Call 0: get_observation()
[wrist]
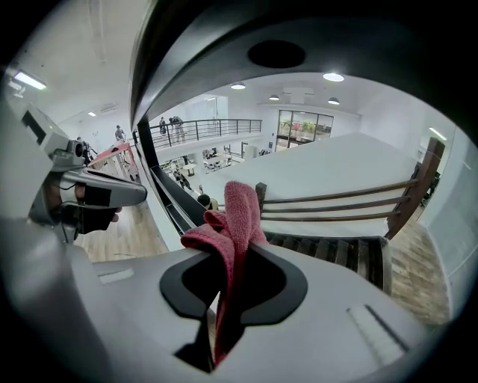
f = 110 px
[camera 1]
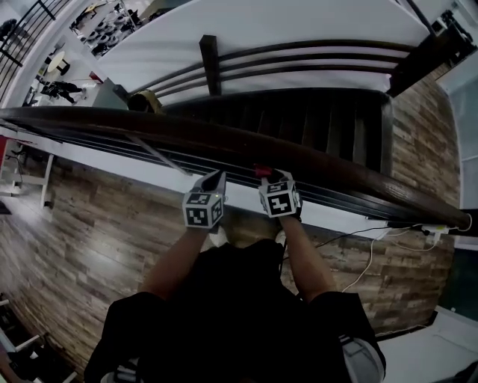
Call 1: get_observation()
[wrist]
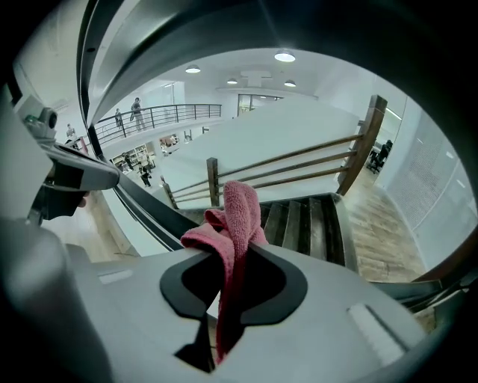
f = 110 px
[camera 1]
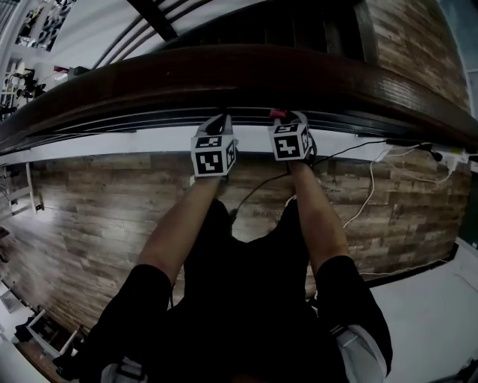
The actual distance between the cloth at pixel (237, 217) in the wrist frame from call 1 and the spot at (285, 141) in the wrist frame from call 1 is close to 1.31 metres.
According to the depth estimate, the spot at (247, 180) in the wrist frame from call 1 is 1.64 metres from the camera.
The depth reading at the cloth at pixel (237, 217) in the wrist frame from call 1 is 0.07 metres.
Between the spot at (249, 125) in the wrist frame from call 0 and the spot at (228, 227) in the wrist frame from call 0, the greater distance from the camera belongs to the spot at (249, 125) in the wrist frame from call 0.
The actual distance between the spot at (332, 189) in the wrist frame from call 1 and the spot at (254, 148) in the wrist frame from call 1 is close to 1.09 metres.
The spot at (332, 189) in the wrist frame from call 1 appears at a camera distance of 1.11 metres.
